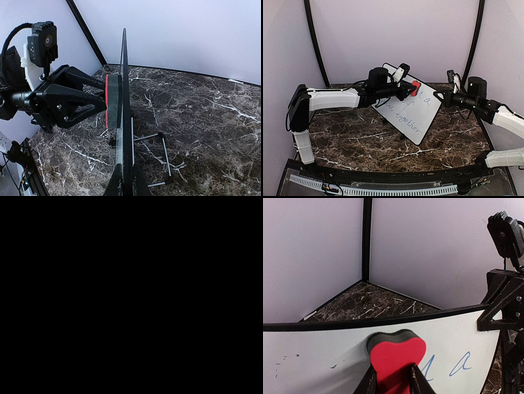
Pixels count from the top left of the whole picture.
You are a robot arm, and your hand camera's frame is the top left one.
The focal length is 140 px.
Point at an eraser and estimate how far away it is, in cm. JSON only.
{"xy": [112, 101], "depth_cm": 15.8}
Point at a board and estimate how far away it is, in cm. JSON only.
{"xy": [123, 102], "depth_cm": 11.8}
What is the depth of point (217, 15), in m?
0.332
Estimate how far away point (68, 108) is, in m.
0.179
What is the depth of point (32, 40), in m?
0.124
